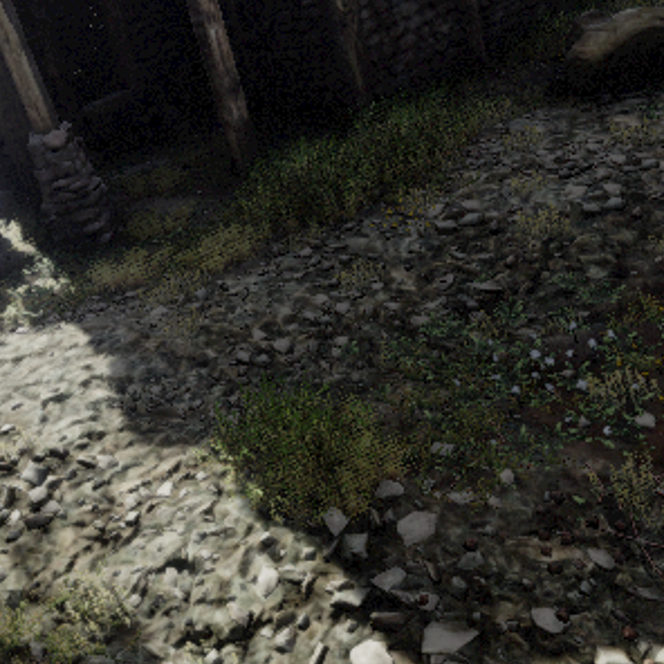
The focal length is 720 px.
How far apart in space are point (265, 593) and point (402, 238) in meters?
4.45

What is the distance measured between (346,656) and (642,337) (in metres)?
3.17

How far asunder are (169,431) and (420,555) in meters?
2.21

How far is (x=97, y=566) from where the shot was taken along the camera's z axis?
15.0ft

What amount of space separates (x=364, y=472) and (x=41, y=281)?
562 centimetres

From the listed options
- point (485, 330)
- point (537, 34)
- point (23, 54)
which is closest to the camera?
point (485, 330)

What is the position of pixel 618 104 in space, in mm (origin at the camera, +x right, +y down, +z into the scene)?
(3615, -2991, 9558)

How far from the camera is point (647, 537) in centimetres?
424

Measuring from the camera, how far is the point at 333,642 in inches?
159

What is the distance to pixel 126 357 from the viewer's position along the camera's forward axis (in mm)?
6452

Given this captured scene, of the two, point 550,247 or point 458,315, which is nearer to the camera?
point 458,315

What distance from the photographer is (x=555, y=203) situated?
7.68 meters

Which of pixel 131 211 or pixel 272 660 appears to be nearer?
pixel 272 660

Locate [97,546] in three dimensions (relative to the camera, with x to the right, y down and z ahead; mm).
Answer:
(-1535, 1356, 4677)

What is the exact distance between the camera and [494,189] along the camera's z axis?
8250 mm

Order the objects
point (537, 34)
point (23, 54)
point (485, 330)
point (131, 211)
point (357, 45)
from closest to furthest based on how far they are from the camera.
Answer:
point (485, 330), point (23, 54), point (131, 211), point (357, 45), point (537, 34)

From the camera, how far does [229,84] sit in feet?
32.2

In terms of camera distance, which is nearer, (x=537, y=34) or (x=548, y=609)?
(x=548, y=609)

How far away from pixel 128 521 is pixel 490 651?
2.30 metres

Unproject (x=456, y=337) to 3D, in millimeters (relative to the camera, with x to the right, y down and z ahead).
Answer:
(1031, 3, 6523)

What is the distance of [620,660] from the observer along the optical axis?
3.70m

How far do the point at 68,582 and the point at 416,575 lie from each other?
2.08 m

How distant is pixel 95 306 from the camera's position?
7.60 meters
